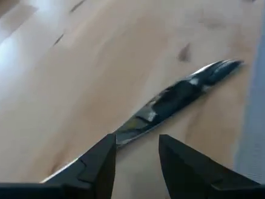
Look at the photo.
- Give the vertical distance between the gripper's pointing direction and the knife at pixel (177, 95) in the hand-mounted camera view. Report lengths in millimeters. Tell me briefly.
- Go 19 mm up.
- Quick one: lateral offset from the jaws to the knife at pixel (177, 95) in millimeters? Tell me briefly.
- I'd say 30 mm to the right.
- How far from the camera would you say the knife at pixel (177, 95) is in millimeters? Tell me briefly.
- Approximately 134 mm.
